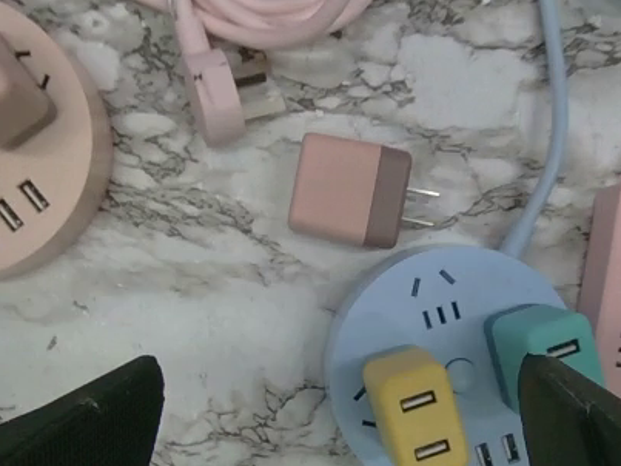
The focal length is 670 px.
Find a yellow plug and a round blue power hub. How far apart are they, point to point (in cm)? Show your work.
Yellow plug: at (413, 415), depth ~ 22.9 cm
Round blue power hub: at (436, 301), depth ~ 27.4 cm
Gap in the image plane ~ 4.0 cm
Depth gap = 27.4 - 22.9 = 4.5 cm
Distance = sqrt(gap in the image plane**2 + depth gap**2) = sqrt(4.0**2 + 4.5**2) = 6.0 cm
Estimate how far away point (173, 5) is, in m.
0.264
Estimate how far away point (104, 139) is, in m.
0.267
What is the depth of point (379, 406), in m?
0.231
